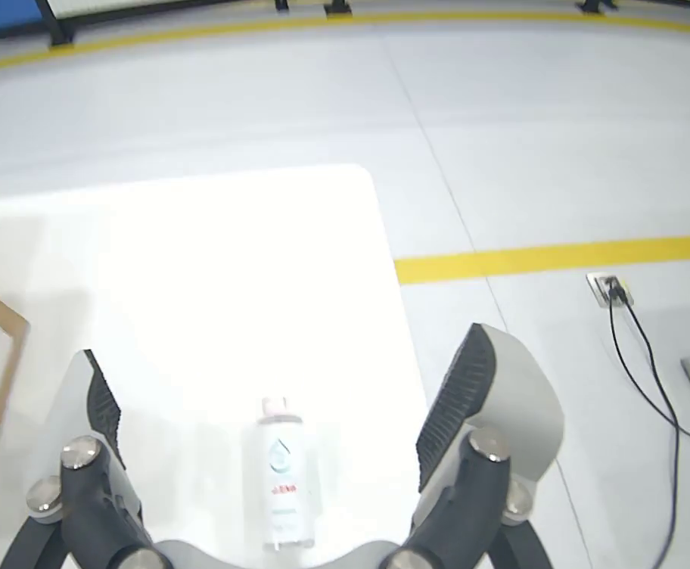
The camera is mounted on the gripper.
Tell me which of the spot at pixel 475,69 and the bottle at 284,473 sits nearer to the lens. Of the spot at pixel 475,69 and the bottle at 284,473, the camera is closer to the bottle at 284,473.
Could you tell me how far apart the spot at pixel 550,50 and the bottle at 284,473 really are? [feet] Going straight from the spot at pixel 550,50 to the bottle at 284,473 covers 7.9 ft.
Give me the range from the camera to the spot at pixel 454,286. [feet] The distance between the camera and the spot at pixel 454,286 comes out to 3.9 ft.
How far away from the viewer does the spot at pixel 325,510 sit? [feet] From the look of it, the spot at pixel 325,510 is 0.9 ft from the camera.
